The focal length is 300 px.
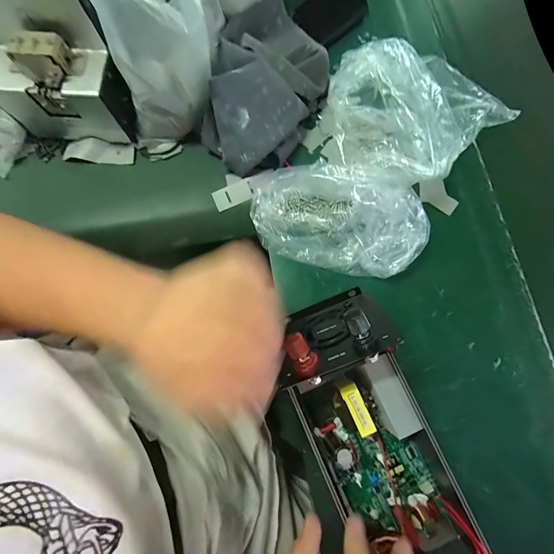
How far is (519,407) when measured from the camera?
1.040ft

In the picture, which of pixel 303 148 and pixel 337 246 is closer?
pixel 337 246

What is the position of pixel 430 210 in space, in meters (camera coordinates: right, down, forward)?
(0.189, -0.083, 0.370)

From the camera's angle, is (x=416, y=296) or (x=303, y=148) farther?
(x=303, y=148)

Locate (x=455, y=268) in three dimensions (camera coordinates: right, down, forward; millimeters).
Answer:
(209, -10, 350)

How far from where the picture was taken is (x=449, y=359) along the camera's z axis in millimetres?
329

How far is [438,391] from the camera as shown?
0.32 m

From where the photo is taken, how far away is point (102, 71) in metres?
0.31

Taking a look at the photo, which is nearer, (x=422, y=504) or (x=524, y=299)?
(x=422, y=504)

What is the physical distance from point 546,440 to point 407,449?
144 millimetres

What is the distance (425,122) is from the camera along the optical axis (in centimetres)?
35.9

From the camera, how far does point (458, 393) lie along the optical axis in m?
0.32

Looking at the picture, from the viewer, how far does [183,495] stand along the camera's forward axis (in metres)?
0.29

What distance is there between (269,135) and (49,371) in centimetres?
30.4

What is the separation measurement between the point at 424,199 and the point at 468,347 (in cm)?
18.1

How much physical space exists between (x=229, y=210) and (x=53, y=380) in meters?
0.23

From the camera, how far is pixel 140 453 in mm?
247

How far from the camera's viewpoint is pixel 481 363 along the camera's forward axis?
0.33 m

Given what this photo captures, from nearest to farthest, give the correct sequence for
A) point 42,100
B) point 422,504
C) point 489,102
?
point 422,504 < point 42,100 < point 489,102

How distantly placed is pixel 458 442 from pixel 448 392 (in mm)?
50

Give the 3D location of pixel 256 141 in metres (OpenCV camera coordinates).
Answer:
(-0.023, -0.153, 0.337)

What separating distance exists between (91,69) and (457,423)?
0.53 m

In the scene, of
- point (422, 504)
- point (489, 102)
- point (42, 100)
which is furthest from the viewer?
point (489, 102)
